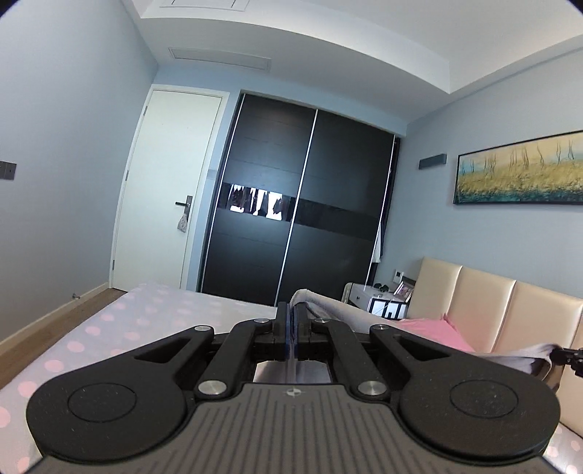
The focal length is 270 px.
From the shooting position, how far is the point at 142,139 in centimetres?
223.4

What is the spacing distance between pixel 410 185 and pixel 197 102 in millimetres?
2264

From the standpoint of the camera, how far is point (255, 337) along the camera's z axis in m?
0.098

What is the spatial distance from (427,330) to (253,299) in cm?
175.2

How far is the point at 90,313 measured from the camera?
1.757 metres

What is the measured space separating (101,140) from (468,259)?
2881mm

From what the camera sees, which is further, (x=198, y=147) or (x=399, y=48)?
(x=198, y=147)

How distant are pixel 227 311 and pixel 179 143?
1.740m

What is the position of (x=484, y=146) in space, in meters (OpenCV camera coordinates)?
(1.389, -0.717, 1.533)

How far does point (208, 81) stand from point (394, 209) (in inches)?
91.68

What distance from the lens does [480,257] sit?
1.482 m

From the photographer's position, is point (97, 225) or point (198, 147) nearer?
point (97, 225)

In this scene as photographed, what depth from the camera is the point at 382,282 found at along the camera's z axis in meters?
2.663

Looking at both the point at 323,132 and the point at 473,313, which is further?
the point at 323,132

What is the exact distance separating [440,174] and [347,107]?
1199mm

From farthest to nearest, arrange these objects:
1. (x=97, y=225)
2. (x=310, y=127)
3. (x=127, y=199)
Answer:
(x=310, y=127) → (x=127, y=199) → (x=97, y=225)

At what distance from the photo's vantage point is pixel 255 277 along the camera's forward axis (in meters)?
2.648

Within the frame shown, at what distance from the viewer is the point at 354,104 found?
2.560 metres

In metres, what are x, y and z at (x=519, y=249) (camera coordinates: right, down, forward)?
(1.301, 0.028, 1.171)

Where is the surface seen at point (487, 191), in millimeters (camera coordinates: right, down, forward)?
(1309, -360, 1475)

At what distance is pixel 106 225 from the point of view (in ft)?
6.931

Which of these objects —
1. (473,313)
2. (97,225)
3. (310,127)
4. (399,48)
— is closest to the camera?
(473,313)

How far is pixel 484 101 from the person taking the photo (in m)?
1.494
